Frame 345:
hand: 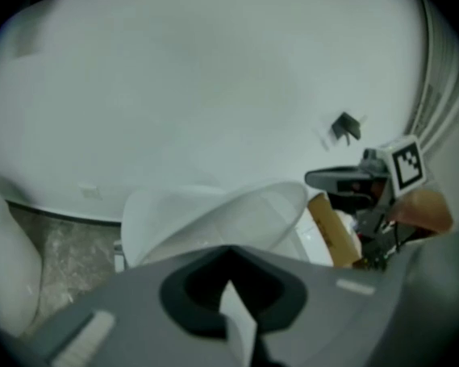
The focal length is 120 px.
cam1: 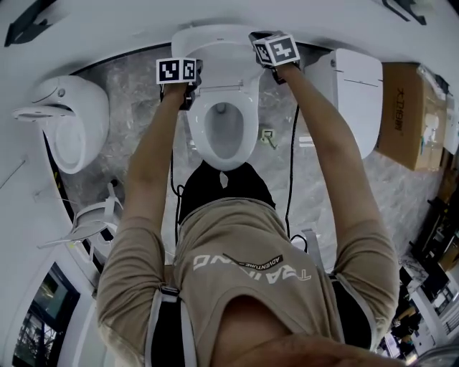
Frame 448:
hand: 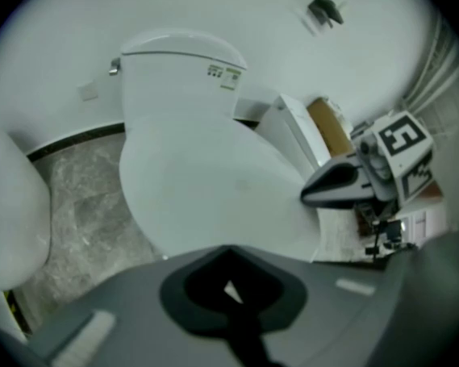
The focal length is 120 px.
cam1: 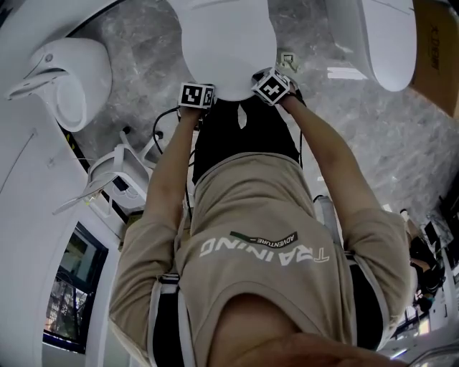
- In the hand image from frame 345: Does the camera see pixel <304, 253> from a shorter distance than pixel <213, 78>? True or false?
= False
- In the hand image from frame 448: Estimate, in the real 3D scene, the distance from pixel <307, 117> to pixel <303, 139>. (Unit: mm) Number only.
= 354
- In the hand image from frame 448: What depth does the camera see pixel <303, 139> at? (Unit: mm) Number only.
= 631
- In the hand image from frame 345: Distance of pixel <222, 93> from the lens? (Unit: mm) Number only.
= 271
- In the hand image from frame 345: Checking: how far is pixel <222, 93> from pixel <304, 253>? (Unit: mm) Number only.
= 864
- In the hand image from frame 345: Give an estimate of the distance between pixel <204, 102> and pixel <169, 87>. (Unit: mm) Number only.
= 94
